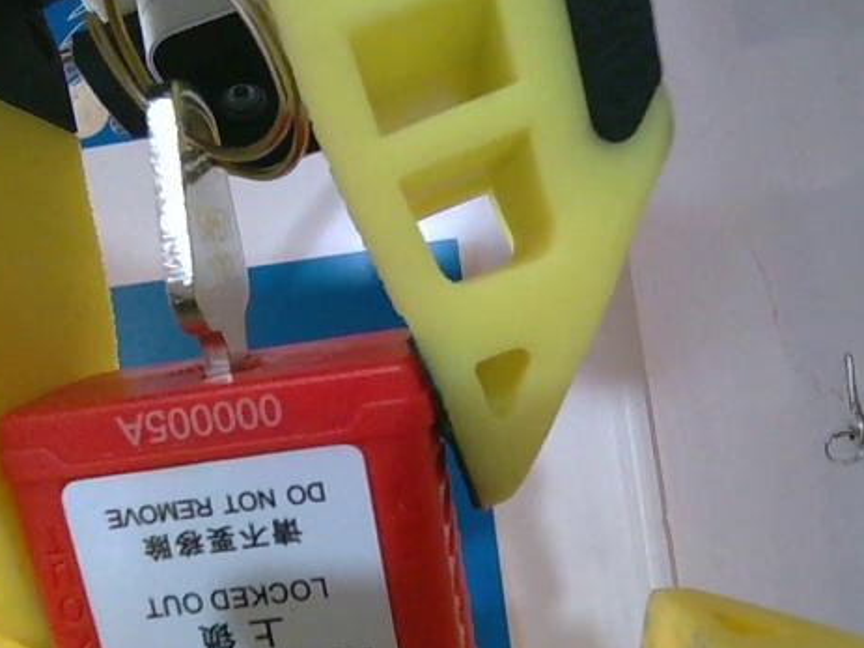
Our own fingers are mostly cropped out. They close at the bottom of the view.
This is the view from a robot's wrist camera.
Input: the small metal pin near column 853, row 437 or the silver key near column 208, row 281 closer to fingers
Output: The silver key
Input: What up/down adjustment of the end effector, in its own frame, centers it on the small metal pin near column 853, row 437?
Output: Down: 7.4 cm
